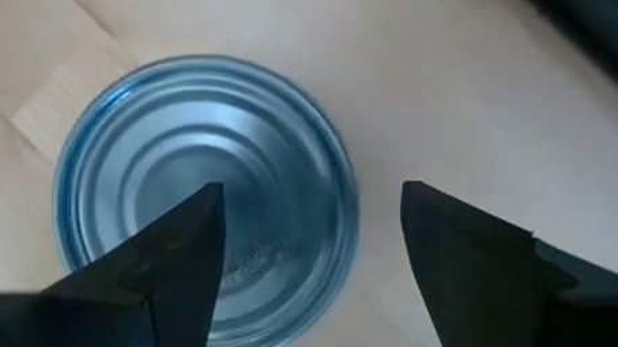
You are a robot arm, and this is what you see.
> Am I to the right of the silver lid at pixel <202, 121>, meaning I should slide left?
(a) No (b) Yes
(b) Yes
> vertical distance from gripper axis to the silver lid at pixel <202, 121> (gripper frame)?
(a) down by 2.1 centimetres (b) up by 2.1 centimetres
(b) up by 2.1 centimetres
